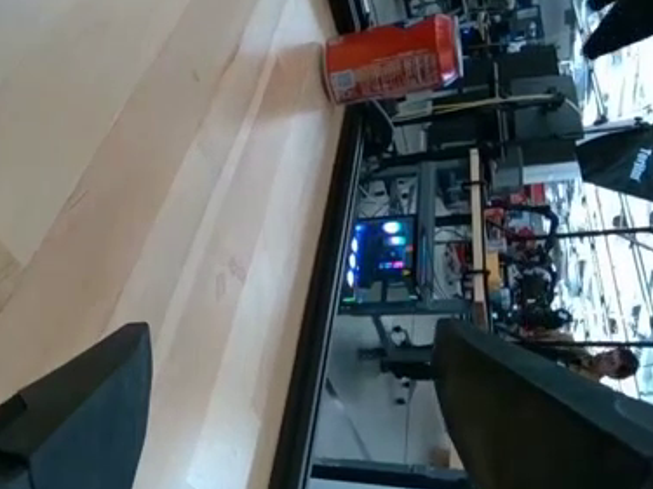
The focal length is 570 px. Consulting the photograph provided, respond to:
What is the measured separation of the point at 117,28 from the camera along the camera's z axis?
25.6 cm

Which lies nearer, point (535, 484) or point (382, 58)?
point (535, 484)

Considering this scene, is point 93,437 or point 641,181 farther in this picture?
point 641,181

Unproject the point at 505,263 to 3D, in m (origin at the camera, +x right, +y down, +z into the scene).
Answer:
(0.959, 0.109, 3.355)

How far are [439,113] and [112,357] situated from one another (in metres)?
3.66

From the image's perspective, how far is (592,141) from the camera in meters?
3.25

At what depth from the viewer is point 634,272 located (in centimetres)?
375.3

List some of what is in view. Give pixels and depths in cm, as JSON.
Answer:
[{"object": "red can", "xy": [392, 58], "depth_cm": 53.1}]

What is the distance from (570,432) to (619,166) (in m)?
3.31

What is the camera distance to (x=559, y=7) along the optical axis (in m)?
4.22

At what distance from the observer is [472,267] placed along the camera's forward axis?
10.355 ft

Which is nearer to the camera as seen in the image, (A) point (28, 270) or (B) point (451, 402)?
(B) point (451, 402)

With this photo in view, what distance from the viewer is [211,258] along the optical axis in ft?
1.08

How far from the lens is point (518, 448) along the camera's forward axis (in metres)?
0.09

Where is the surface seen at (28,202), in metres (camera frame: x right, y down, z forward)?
(-0.109, -0.016, 0.195)

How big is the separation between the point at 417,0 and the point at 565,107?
4.947ft

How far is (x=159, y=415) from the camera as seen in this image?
0.27m

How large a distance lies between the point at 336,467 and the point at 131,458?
1131 mm
